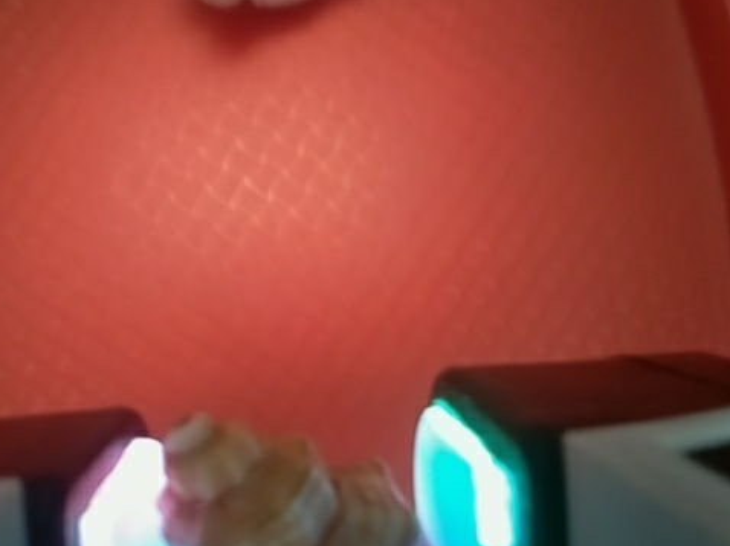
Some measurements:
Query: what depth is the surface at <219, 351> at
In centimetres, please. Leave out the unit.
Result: 15.1
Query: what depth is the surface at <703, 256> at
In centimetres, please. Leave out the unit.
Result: 17.1
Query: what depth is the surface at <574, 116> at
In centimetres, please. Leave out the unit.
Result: 16.4
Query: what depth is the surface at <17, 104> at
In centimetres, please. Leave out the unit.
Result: 14.0
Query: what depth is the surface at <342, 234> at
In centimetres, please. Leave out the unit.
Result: 15.5
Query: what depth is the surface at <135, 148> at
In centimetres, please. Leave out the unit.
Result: 14.6
